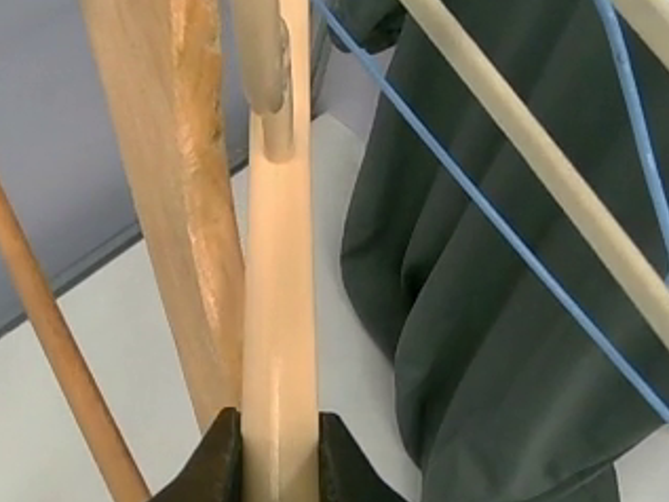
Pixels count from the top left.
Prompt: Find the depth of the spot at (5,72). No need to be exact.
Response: Approximately 48 cm

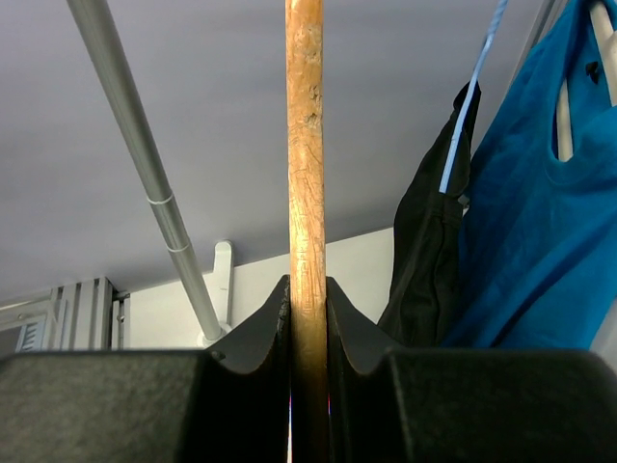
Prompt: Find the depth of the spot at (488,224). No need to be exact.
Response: Approximately 43 cm

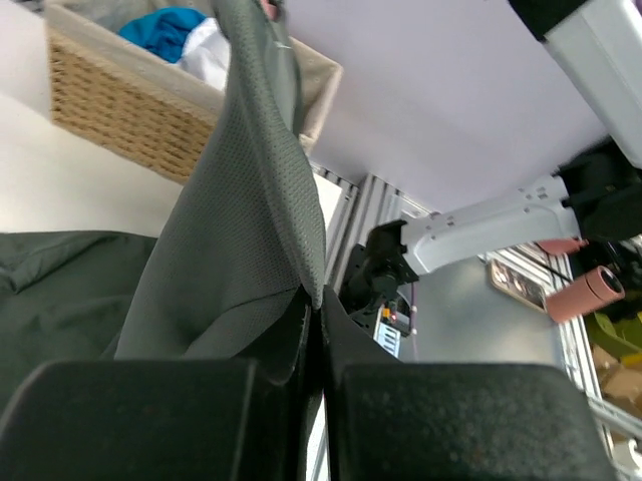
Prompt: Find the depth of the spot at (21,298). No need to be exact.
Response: Approximately 41 cm

